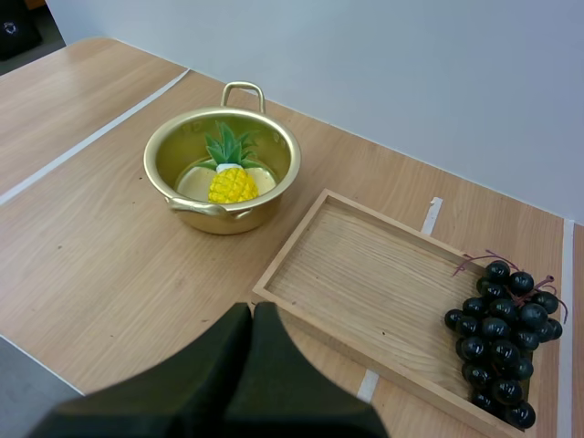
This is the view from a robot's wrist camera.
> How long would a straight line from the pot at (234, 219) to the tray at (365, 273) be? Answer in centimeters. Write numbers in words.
Fifteen centimetres.
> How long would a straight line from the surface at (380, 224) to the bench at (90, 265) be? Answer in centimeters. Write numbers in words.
Thirty-two centimetres.
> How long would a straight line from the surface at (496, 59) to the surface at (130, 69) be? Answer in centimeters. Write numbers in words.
Fifty-five centimetres.
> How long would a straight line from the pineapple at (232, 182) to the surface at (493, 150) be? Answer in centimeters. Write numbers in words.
Thirty-three centimetres.
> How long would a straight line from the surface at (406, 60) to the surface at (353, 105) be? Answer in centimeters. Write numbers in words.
Ten centimetres.
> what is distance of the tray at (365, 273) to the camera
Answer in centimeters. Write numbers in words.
Thirty-eight centimetres.
